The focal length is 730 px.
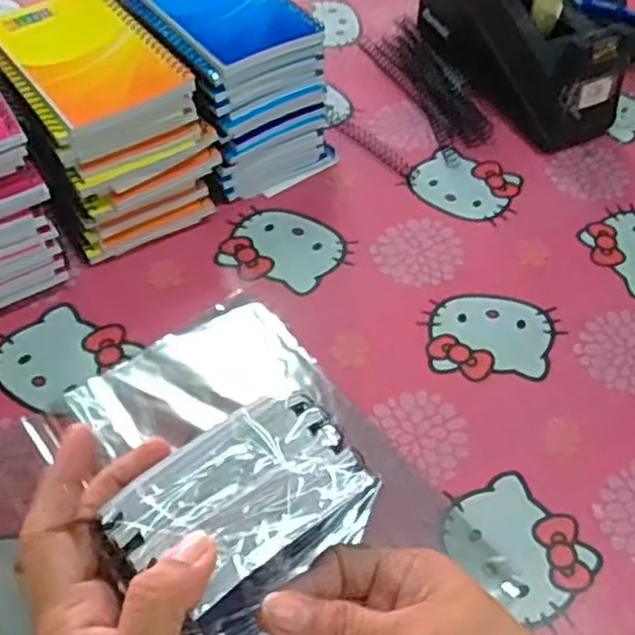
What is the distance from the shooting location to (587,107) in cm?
56.7

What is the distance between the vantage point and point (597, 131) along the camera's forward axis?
23.24 inches

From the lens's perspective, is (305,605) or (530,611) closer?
(305,605)

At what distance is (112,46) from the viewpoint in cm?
48.2

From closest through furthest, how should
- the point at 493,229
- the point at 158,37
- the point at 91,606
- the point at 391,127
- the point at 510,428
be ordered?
the point at 91,606 → the point at 510,428 → the point at 158,37 → the point at 493,229 → the point at 391,127

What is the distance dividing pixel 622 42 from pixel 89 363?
1.481 ft

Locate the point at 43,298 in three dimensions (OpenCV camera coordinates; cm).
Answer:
(-17.9, -1.2, 49.6)

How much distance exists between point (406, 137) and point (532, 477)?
308 millimetres

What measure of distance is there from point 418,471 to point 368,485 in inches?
5.95

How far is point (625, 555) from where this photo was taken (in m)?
0.387

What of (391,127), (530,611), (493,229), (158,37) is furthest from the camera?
(391,127)

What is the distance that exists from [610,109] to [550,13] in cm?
9.1

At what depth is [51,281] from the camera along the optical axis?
487 mm

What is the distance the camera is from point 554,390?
0.455 m

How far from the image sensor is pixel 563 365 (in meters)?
0.465

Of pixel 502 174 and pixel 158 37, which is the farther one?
pixel 502 174

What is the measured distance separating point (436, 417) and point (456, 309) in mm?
87

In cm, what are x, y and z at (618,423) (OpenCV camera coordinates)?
(18.9, 6.6, 43.9)

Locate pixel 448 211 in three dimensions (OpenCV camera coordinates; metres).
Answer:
(0.101, -0.081, 0.554)

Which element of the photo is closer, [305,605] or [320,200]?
[305,605]

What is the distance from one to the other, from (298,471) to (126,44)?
1.088 feet

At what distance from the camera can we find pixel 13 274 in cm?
46.9

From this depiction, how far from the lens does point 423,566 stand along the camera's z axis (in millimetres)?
270
